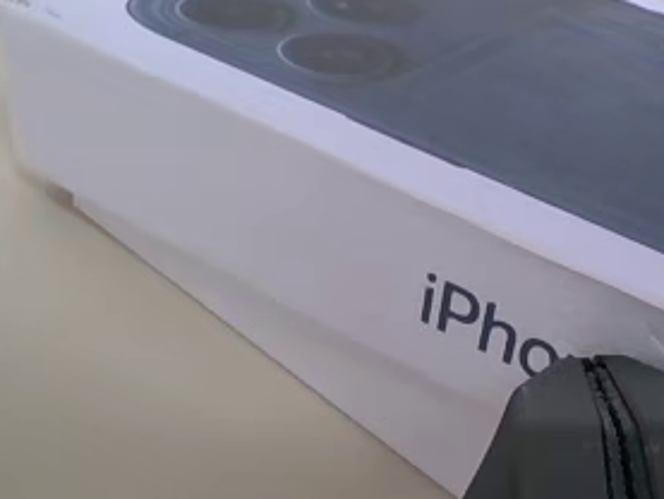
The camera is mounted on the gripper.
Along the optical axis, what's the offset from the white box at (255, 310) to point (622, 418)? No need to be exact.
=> approximately -0.06 meters
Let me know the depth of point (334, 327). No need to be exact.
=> approximately 0.12 meters
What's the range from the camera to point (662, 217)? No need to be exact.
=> approximately 0.10 meters
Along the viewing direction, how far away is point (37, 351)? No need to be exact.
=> approximately 0.14 meters
